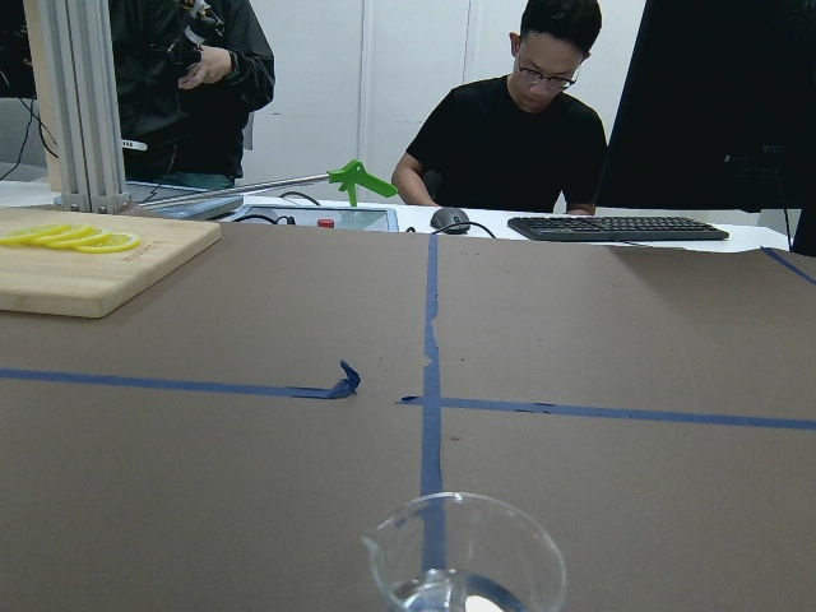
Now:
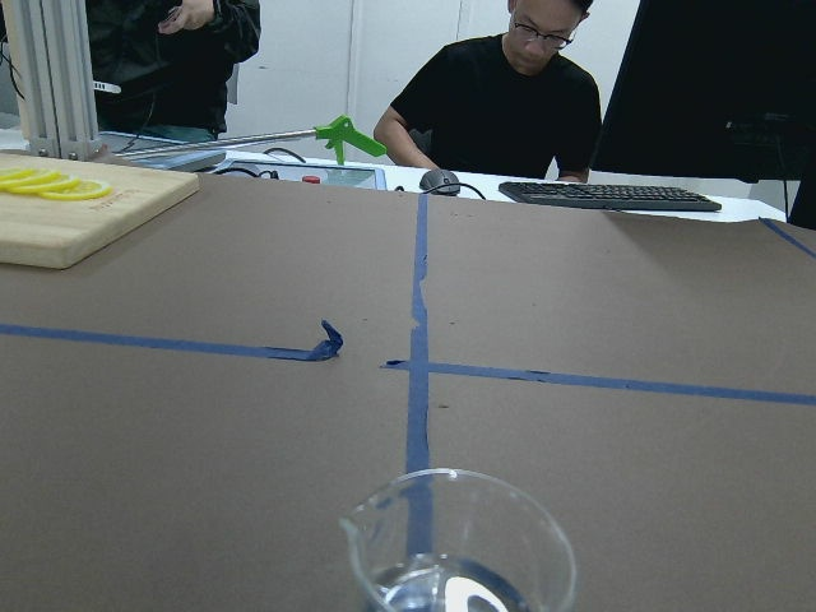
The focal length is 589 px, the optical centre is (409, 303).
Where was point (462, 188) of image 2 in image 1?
[471, 226]
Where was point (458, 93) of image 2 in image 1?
[465, 133]
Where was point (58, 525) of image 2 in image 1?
[108, 554]
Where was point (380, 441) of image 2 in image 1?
[397, 473]
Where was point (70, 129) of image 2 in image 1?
[100, 185]
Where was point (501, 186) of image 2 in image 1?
[510, 222]
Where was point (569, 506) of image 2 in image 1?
[574, 530]
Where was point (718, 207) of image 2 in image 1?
[725, 235]
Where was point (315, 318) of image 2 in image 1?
[334, 358]
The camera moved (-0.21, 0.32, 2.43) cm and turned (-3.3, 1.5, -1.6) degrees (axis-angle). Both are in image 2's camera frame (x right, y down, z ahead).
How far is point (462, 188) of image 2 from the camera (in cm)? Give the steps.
In image 1: (471, 226)
Lens distortion: small
Corrected for the turn = (471, 226) rotated by (3.3, -1.5, 1.6) degrees = (459, 193)
Shift in y = 193 - 188 = 5 px, too small to triangulate
Depth ≈ 119.4 cm
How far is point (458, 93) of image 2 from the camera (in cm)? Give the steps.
In image 1: (465, 133)
Lens distortion: small
Corrected for the turn = (465, 133) rotated by (3.3, -1.5, 1.6) degrees = (456, 97)
Shift in y = 97 - 93 = 4 px, too small to triangulate
Depth ≈ 155.0 cm
